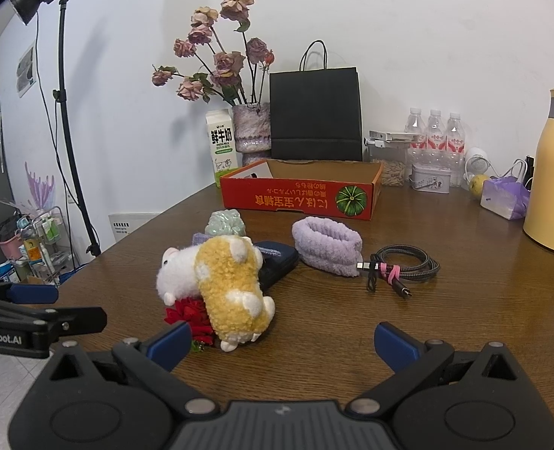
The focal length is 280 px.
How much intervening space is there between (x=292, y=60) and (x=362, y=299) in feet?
2.525

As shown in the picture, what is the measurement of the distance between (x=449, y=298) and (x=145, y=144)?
1.170 metres

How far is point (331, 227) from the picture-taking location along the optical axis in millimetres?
352

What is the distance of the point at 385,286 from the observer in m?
0.313

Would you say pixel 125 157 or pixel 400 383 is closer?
pixel 400 383

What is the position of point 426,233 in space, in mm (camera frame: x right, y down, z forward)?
(260, 9, 440)

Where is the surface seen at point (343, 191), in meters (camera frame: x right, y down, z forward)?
(0.119, -0.063, 0.498)

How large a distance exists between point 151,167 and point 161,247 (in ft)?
2.497

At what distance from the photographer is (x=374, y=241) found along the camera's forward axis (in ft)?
1.398

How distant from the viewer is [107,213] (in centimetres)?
129.3

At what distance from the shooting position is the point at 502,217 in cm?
49.1

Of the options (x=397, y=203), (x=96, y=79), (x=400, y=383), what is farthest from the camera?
(x=96, y=79)

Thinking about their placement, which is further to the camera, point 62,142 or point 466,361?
point 62,142

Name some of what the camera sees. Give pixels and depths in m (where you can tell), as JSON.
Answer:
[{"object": "open red cardboard box", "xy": [302, 197], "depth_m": 0.539}, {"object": "red fabric rose", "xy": [187, 314]}, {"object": "purple headband", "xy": [326, 244], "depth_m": 0.326}, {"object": "coiled black cable", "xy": [405, 270]}, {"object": "dark pouch", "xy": [277, 259], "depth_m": 0.345}, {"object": "pale green ball", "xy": [224, 222], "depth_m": 0.430}]

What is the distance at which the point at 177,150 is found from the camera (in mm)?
1024

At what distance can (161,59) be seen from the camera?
35.10 inches

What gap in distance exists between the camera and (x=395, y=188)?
27.39 inches

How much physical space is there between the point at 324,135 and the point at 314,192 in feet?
0.925
